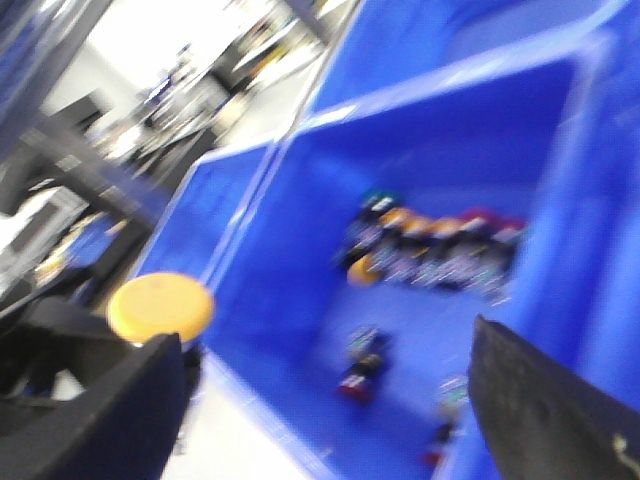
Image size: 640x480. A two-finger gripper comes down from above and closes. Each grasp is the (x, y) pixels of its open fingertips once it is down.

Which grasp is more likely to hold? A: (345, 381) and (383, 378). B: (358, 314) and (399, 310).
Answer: A

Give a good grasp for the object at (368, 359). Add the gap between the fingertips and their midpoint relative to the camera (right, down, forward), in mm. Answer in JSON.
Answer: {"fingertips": [[359, 406], [381, 324]], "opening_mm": 90, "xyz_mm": [51, 146, 533]}

